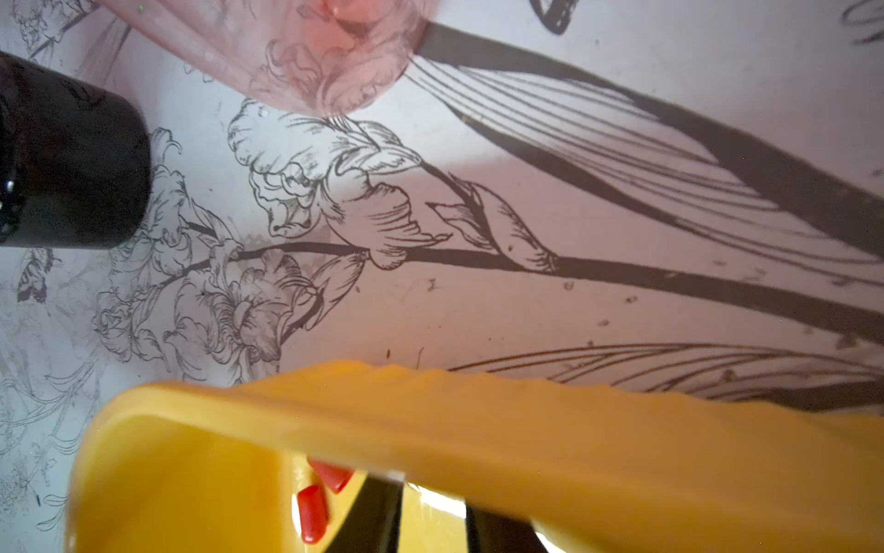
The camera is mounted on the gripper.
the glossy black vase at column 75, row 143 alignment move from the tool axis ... 7.2 inches to the left; 2.8 inches up
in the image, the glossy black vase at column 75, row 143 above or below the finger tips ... above
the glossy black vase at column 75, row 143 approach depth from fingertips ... 4.0 inches
